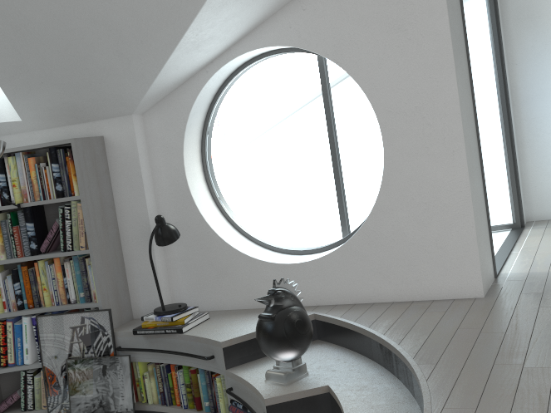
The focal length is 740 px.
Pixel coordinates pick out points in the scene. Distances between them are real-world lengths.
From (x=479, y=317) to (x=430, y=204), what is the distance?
2.65 ft

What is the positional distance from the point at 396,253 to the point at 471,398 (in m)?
1.83

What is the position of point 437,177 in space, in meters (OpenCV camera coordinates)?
(1.01, -0.18, 4.55)

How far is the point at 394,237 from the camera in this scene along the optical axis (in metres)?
4.72

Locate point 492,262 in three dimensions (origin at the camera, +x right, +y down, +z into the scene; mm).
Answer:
(1475, 378, 4992)

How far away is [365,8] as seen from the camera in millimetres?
4588

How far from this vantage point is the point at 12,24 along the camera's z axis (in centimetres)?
441

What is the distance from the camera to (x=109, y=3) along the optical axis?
415cm

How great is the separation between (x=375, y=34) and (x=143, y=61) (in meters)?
1.46

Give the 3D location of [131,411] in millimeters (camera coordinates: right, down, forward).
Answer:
(-972, 1388, 5010)

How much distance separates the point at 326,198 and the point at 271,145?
2.65 m

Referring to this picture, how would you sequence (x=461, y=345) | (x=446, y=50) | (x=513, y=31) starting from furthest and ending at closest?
(x=513, y=31) → (x=446, y=50) → (x=461, y=345)

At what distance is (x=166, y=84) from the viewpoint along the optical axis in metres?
5.01

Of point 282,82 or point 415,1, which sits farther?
point 282,82

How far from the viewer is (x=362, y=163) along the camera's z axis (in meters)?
41.9

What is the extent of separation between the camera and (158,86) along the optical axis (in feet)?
16.2

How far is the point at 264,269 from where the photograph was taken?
5.12 m

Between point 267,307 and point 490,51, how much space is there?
2607 centimetres

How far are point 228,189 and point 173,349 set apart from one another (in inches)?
828

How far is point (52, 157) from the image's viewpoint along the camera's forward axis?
512cm

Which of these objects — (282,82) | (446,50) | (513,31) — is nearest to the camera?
(446,50)

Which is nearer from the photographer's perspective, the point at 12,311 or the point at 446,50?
the point at 446,50

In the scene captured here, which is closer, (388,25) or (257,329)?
(257,329)
